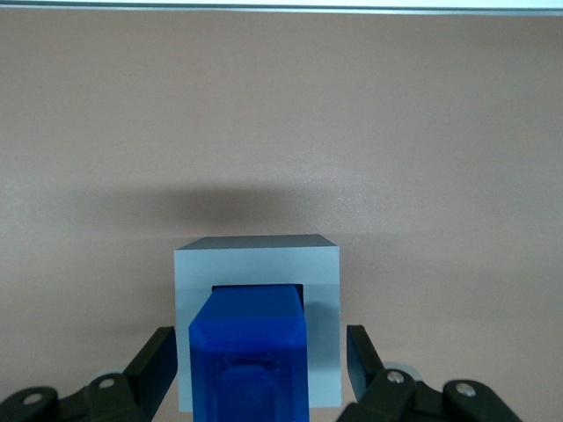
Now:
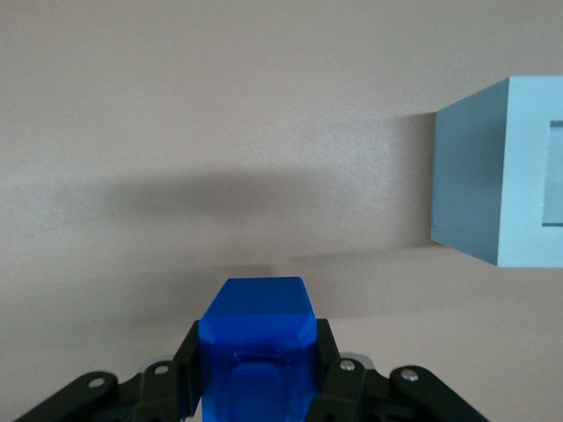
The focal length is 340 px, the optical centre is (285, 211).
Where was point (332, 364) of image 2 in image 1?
on the gripper
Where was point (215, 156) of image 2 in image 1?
[7, 243]
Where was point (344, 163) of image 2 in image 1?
[126, 257]
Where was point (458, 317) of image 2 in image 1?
hidden
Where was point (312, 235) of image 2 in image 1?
[93, 321]
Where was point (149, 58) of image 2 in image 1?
out of view
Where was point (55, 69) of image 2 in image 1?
out of view
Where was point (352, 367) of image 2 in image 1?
on the gripper
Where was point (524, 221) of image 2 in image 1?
hidden
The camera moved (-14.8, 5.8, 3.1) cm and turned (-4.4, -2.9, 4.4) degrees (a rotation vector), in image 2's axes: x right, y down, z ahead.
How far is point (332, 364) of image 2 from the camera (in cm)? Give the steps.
In image 1: it moves with the camera, so can't triangulate
Depth ≈ 10.9 cm
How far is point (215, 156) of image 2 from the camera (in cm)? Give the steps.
In image 1: (7, 243)
Lens distortion: small
Corrected for the turn = (7, 243) rotated by (4.4, 2.9, -4.4) degrees = (38, 236)
Disparity in x = 38 − 215 = -177 px
Pixels from centre = 38 − 285 = -247 px
Depth = (focal length × move right − pixels from centre × move ahead) ÷ disparity = (340 × (-14.8) − (-247) × 3.1) ÷ (-177) = (-5032 − (-765.7)) ÷ (-177) = -4266.3 ÷ (-177) = 24.1 cm
